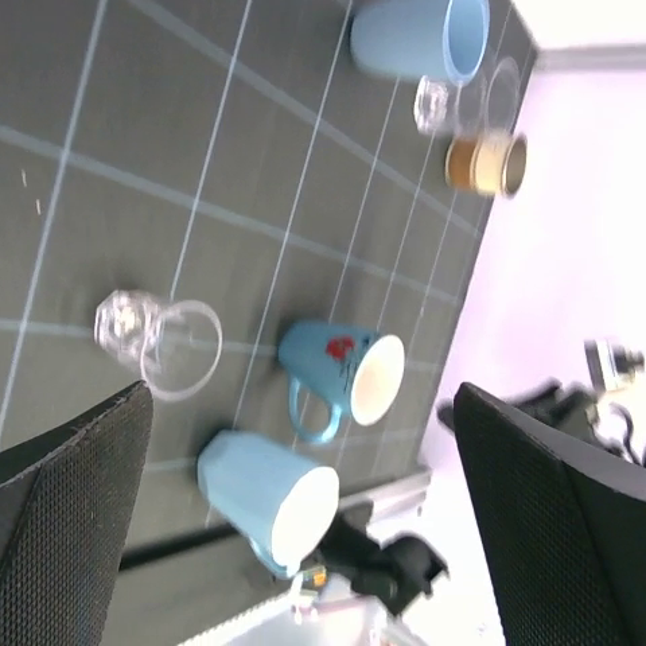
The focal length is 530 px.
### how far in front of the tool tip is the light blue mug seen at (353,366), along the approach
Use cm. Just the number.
18.0

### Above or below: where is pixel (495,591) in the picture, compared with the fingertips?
Below.

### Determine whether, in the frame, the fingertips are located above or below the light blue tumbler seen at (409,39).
Below.

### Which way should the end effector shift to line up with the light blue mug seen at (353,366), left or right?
right

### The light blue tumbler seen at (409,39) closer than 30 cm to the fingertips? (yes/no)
No.

